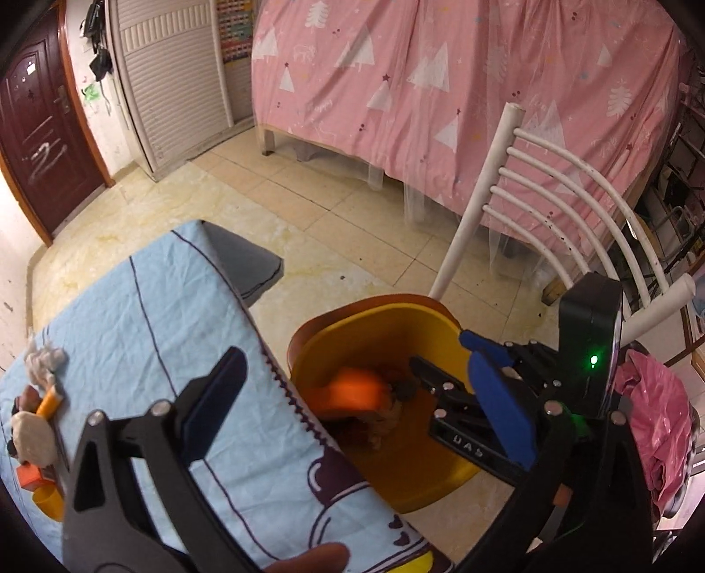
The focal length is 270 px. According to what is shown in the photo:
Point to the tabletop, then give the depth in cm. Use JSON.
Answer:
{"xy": [145, 326], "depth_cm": 16.9}

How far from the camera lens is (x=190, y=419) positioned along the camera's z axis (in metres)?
0.06

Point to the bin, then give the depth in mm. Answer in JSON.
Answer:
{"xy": [396, 334], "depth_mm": 357}

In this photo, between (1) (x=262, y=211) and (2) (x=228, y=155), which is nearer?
(1) (x=262, y=211)

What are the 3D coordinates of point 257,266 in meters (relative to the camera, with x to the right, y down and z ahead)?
(-0.145, -0.017, 0.378)

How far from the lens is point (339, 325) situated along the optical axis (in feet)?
0.99

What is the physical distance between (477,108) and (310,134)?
0.88m

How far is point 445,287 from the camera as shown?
0.57m

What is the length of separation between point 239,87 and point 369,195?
1503 millimetres

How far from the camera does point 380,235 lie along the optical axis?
50.14 inches

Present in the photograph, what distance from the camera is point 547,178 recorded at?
2.666 feet

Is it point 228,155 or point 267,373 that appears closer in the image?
point 267,373

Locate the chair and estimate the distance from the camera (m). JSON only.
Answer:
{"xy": [569, 207], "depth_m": 0.280}

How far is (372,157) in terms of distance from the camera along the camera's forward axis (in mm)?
1169

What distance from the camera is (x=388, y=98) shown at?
97.0cm

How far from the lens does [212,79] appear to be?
137.5 cm

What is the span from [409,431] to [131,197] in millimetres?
2207

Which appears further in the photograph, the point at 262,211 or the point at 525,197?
the point at 262,211

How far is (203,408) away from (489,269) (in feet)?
4.26

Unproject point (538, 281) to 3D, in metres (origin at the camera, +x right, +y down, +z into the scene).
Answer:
(0.923, 0.017, 1.157)
